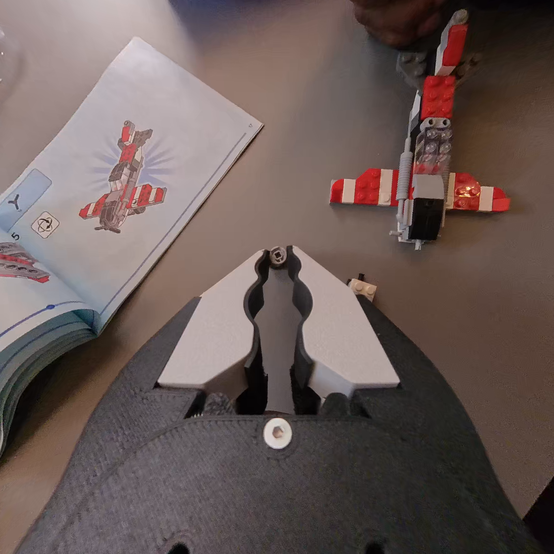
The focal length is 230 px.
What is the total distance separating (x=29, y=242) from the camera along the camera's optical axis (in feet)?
0.564

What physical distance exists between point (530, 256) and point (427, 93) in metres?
0.124

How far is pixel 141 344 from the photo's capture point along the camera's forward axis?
0.545 feet

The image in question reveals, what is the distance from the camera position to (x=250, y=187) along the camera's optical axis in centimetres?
16.9

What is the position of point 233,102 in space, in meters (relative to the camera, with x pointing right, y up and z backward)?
(-0.033, 0.131, -0.175)

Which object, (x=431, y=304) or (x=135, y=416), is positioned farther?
(x=431, y=304)

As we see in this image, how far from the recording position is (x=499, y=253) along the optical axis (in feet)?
0.510

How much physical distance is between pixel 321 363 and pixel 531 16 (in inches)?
11.24

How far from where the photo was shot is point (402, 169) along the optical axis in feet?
0.478

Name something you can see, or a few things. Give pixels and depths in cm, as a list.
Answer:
- lego plane [426,168]: 14.1 cm

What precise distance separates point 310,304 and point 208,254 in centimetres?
10.2

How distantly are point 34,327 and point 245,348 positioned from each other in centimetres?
12.1

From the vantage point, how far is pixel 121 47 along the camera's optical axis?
0.183 meters

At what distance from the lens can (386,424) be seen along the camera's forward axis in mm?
55

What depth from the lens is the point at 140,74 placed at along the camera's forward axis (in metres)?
0.180

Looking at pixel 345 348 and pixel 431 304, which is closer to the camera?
pixel 345 348

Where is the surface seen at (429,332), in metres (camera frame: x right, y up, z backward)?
(0.102, -0.037, -0.155)
